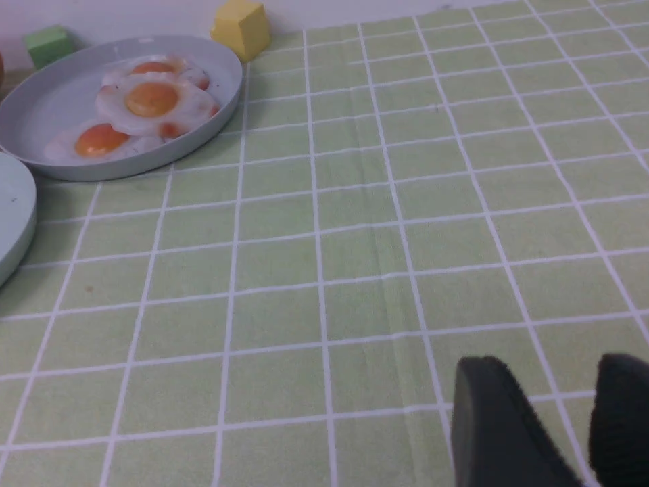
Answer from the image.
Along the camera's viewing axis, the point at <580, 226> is 13 inches out.
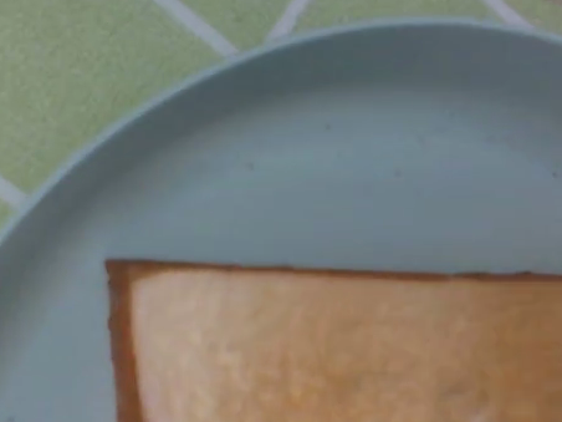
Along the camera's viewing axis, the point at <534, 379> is 7 inches out.
